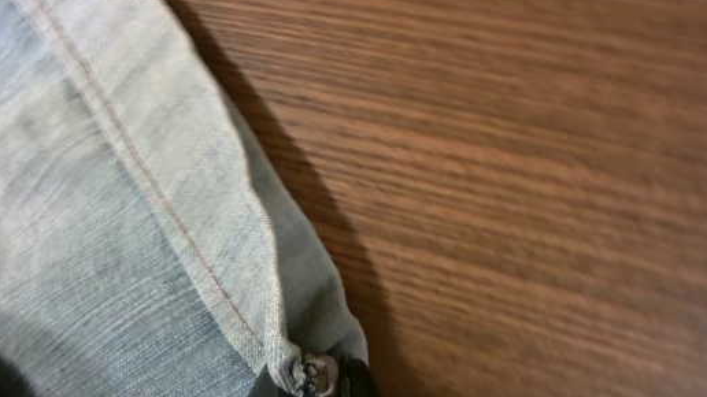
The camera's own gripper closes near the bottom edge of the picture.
(1) How far should you strafe to line up with the denim? (in inches) No need to be exact.
Solution: left by 2 in
(2) How far in the gripper's pointing direction does the denim lie beyond the fingertips? (in inches) No need to be exact.
Solution: ~1 in
